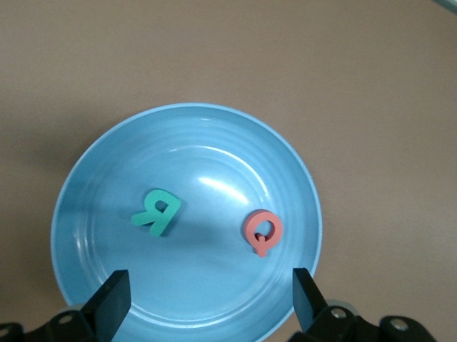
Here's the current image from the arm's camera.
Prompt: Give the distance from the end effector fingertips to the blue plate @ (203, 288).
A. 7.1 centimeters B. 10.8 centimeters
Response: A. 7.1 centimeters

